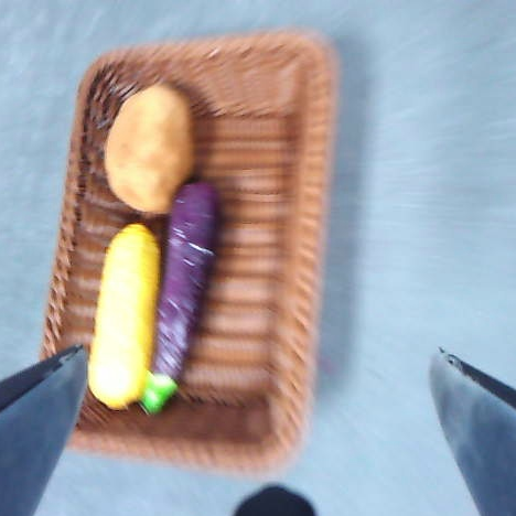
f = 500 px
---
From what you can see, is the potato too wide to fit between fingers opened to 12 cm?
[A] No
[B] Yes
[A]

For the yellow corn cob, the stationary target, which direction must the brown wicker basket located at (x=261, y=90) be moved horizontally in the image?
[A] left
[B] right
[A]

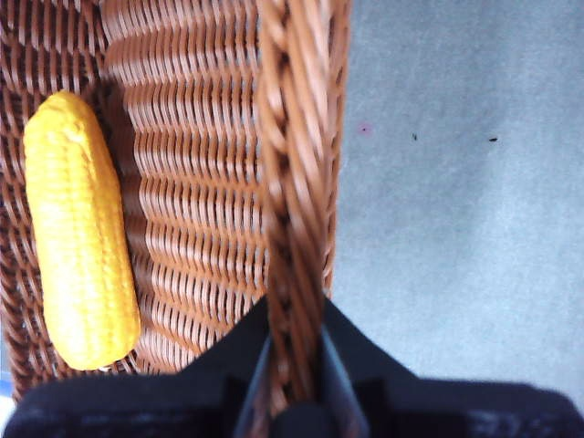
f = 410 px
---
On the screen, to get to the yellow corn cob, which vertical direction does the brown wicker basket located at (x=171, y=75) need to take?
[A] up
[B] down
[B]

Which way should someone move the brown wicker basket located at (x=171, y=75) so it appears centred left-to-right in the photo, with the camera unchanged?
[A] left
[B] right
[B]

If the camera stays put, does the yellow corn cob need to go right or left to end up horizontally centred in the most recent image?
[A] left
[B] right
[B]

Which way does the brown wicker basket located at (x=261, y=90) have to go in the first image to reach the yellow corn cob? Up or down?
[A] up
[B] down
[B]

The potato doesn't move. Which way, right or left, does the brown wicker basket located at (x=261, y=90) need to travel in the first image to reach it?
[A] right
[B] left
[B]

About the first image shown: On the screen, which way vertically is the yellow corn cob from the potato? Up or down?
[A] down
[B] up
[A]

